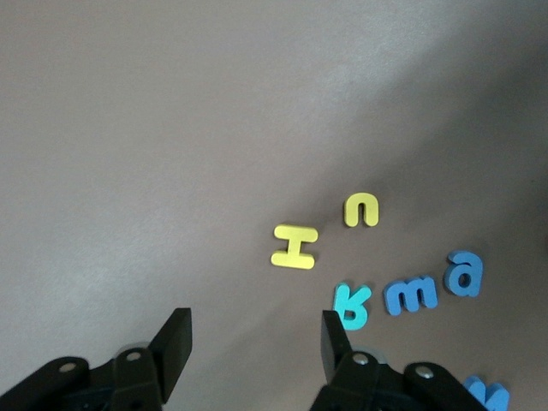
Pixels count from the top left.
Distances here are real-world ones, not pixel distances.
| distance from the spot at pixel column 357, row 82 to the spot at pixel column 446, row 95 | 6.5 cm |
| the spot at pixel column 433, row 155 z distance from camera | 24.3 cm |
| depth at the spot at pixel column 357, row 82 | 23.8 cm |
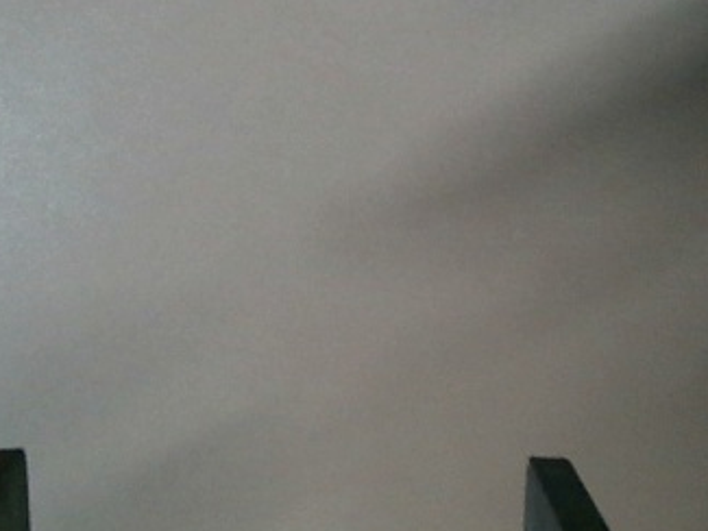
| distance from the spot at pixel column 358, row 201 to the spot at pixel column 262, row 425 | 10.6 cm |
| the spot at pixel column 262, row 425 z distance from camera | 36.8 cm |
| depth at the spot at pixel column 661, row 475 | 38.0 cm |
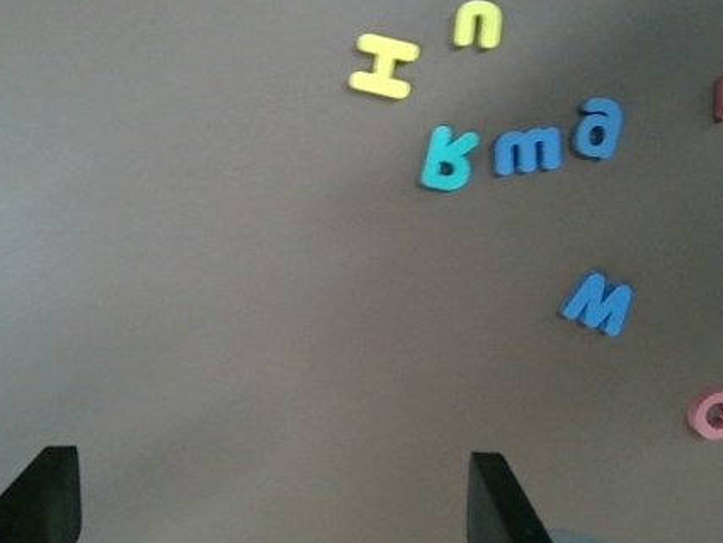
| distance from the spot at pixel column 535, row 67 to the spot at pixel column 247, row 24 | 16.2 cm |
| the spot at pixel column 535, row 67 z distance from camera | 37.3 cm |
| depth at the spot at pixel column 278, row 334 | 39.0 cm |
